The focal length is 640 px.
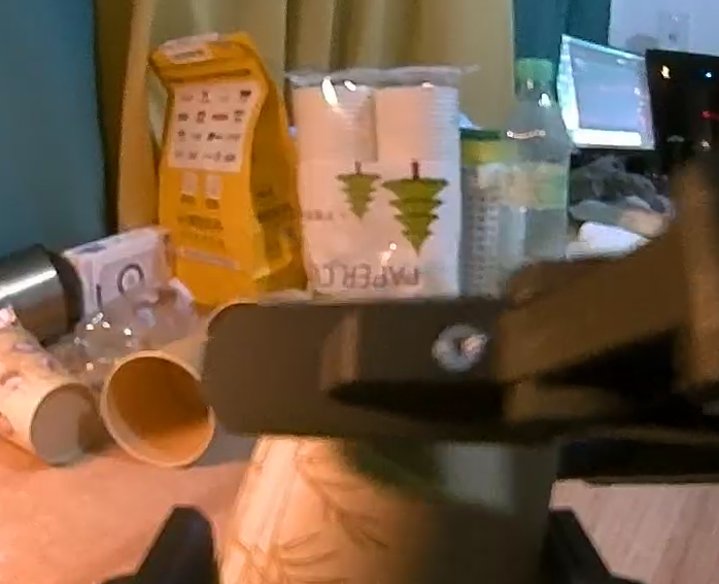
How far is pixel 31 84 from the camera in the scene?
50.8 cm

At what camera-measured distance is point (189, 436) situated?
37.0cm

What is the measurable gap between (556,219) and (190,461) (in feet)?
1.258

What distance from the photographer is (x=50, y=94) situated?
0.531 m

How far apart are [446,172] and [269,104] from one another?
0.172m

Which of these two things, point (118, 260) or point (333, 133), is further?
point (118, 260)

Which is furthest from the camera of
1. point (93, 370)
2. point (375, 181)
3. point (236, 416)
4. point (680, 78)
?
point (680, 78)

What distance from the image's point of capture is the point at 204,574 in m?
0.100

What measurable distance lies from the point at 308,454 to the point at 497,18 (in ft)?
3.455

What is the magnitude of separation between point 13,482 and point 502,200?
0.456m

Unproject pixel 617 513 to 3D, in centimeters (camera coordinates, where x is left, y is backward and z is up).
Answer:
(-14.1, -30.8, -11.8)

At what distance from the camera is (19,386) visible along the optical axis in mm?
342

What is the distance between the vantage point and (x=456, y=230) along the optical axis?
55.0 centimetres

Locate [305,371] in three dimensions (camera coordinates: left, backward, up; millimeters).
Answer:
(7, -84, -11)

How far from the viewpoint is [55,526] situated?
293 millimetres

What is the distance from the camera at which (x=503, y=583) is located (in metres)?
0.090

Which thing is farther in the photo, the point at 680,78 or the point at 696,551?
the point at 680,78

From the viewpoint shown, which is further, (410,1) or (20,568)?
(410,1)

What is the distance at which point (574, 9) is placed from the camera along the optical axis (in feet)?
4.867

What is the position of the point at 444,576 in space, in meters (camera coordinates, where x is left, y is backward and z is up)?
(-0.013, -0.086, -0.042)

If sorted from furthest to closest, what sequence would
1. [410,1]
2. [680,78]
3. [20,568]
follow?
[680,78] > [410,1] > [20,568]

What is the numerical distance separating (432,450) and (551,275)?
0.036m

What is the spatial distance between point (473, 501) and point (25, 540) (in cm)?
28.7
